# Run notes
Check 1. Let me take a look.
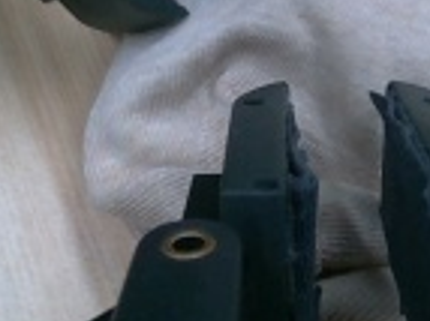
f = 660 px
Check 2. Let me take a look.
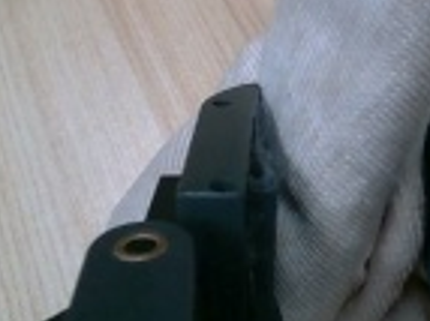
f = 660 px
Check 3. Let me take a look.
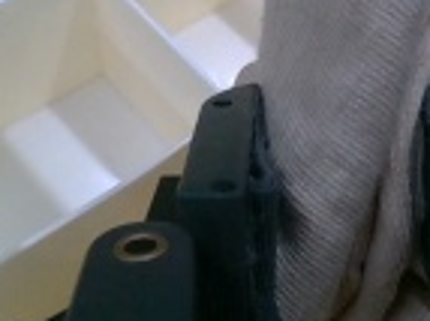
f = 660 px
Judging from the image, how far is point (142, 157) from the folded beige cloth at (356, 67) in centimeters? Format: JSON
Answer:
{"result_cm": 12.0}
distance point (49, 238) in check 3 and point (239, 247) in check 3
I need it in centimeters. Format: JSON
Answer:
{"result_cm": 7.1}
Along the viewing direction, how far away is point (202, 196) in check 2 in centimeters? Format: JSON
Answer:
{"result_cm": 7.2}
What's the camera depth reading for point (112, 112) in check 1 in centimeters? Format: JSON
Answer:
{"result_cm": 10.0}
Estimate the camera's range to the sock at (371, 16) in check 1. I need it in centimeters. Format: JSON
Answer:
{"result_cm": 9.3}
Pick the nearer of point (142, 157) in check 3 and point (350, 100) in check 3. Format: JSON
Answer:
{"result": "point (350, 100) in check 3"}
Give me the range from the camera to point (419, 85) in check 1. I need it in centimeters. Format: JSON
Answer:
{"result_cm": 9.3}
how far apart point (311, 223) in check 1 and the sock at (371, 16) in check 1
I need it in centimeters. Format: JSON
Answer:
{"result_cm": 3.3}
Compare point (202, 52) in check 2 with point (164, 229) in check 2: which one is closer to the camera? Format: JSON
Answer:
{"result": "point (164, 229) in check 2"}
